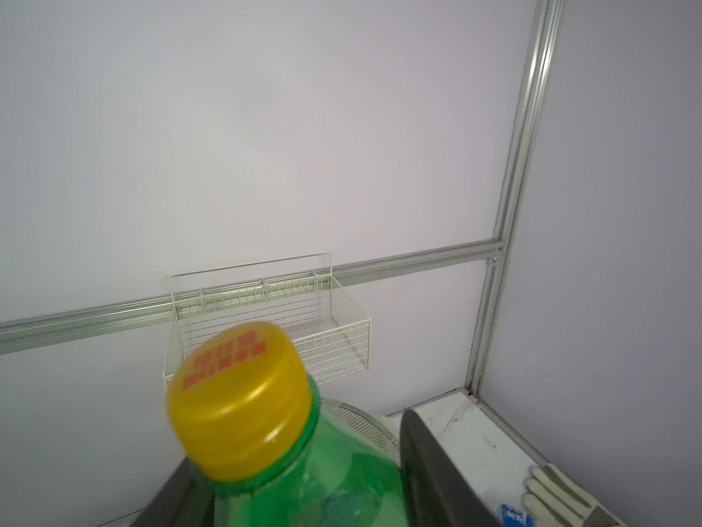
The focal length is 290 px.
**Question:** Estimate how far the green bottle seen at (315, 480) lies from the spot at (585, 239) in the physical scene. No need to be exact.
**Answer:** 70 centimeters

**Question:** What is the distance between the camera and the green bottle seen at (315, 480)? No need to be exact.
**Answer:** 7 centimeters

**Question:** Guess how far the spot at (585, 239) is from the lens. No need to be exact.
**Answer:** 61 centimeters

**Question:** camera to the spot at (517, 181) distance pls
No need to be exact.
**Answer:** 68 centimeters

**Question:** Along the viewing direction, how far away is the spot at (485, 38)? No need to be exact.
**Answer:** 55 centimeters

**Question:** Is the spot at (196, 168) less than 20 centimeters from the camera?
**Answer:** Nope

